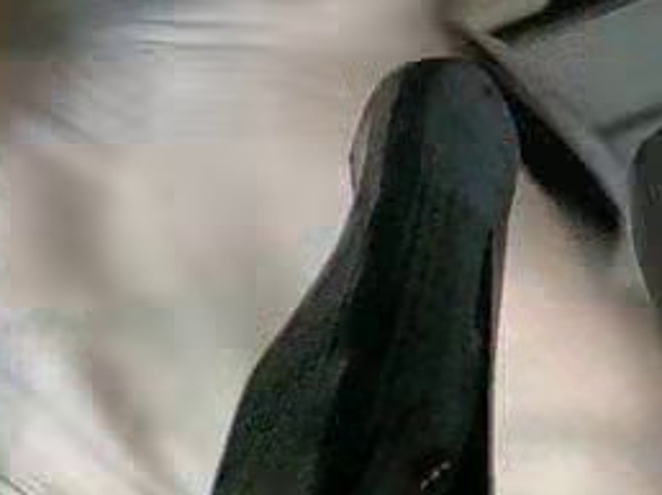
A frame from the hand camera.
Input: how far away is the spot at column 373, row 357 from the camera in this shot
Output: Approximately 2.6 in.
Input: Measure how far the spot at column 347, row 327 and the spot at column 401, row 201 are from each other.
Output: About 0.5 in.
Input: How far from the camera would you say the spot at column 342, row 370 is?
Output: Approximately 2.6 in.
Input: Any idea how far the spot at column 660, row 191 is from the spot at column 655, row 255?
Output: 0.2 in or so.
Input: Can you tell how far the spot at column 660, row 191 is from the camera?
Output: Maybe 3.6 in.
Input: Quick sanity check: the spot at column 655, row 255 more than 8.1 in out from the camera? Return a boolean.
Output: False
